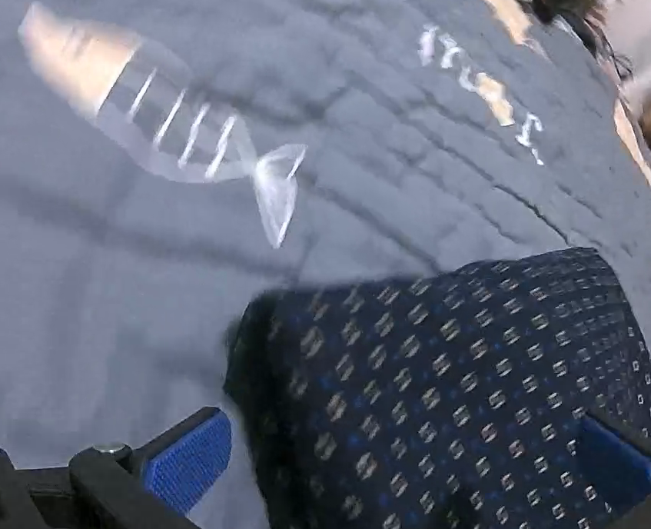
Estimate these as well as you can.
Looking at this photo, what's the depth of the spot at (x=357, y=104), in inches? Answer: 12.8 inches
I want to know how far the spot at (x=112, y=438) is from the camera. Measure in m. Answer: 0.148 meters
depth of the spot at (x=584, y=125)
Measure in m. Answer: 0.753 meters
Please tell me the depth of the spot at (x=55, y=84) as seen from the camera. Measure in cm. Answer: 18.2 centimeters
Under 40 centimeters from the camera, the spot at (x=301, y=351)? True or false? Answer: true
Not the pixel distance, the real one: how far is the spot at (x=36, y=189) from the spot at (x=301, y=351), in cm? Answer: 9.7 centimeters
